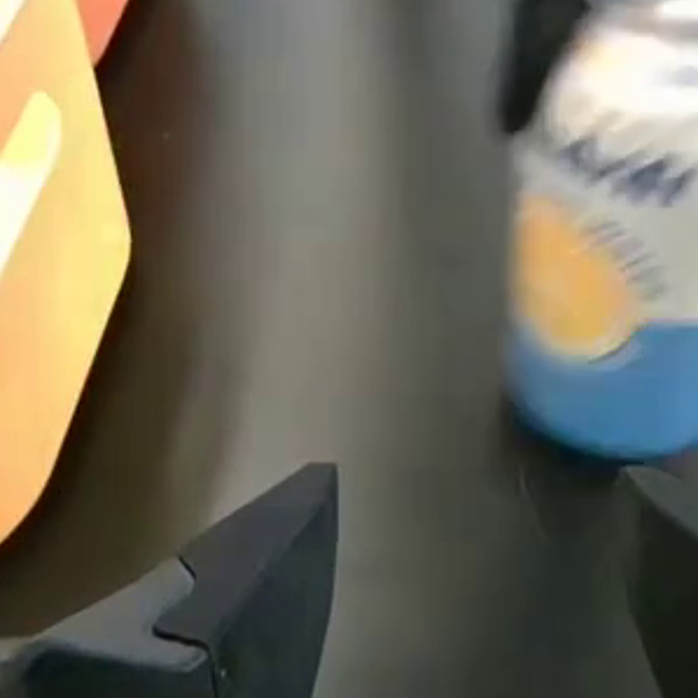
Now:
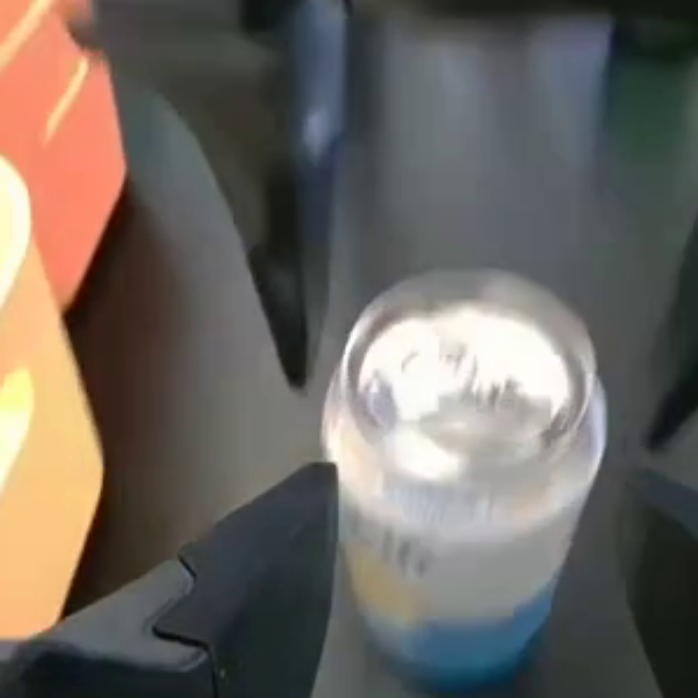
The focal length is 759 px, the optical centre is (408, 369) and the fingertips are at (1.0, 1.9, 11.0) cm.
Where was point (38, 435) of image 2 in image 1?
[66, 167]
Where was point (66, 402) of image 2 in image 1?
[95, 144]
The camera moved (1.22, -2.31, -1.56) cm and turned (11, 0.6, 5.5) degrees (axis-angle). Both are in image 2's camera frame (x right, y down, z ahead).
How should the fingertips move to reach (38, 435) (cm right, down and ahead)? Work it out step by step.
Same point in image 1: (66, 167)
Lens distortion: small
Corrected for the turn = (66, 167) rotated by (-11, -0.6, -5.5) degrees = (55, 349)
Disparity in y = 349 − 435 = -86 px
Pixels from centre = 349 − 369 = -20 px
Depth = (focal length × move down − pixels from centre × move ahead) / disparity = (759 × (-2.31) − (-20) × (-1.56)) / (-86) = (-1753.29 − 31.2) / (-86) = -1784.49 / (-86) = 20.7 cm
Right of the camera = (x − centre x) × depth / focal length = (38 − 408) × 20.7 / 759 = -10.1 cm
Down from the camera = (y − centre y) × depth / focal length = (435 − 369) × 20.7 / 759 = 1.8 cm
From the fingertips = (right, down, depth) − fingertips = (-10.1, 1.8, 20.7) − (1.0, 1.9, 11.0) = (-11.1, -0.1, 9.7) cm
Between the fingers? no
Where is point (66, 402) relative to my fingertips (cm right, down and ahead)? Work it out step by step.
Same point in image 1: (95, 144)
Lens distortion: small
Corrected for the turn = (95, 144) rotated by (-11, -0.6, -5.5) degrees = (84, 325)
Disparity in y = 325 − 402 = -77 px
Pixels from centre = 325 − 369 = -44 px
Depth = (focal length × move down − pixels from centre × move ahead) / disparity = (759 × (-2.31) − (-44) × (-1.56)) / (-77) = (-1753.29 − 68.64) / (-77) = -1821.93 / (-77) = 23.7 cm
Right of the camera = (x − centre x) × depth / focal length = (66 − 408) × 23.7 / 759 = -10.7 cm
Down from the camera = (y − centre y) × depth / focal length = (402 − 369) × 23.7 / 759 = 1.0 cm
From the fingertips = (right, down, depth) − fingertips = (-10.7, 1.0, 23.7) − (1.0, 1.9, 11.0) = (-11.7, -0.9, 12.7) cm
Between the fingers? no
